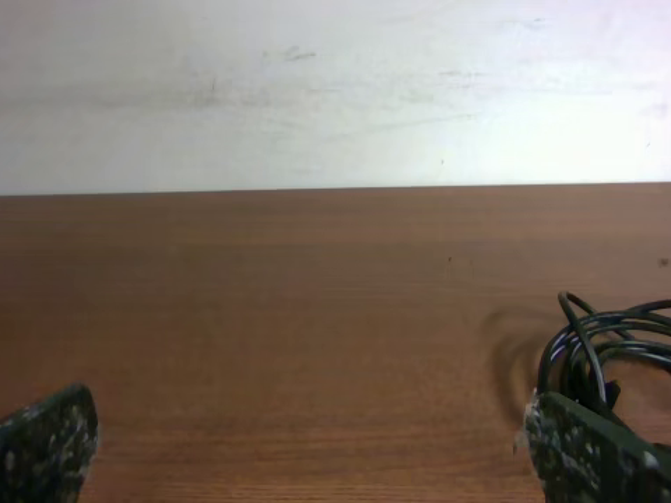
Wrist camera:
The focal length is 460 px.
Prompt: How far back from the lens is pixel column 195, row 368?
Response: 13.3 in

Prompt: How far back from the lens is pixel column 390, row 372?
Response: 13.0 in

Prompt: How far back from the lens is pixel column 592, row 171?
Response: 24.1 in

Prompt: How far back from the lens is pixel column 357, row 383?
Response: 12.7 in

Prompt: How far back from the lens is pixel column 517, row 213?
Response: 21.5 in

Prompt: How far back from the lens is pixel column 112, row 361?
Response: 13.5 in

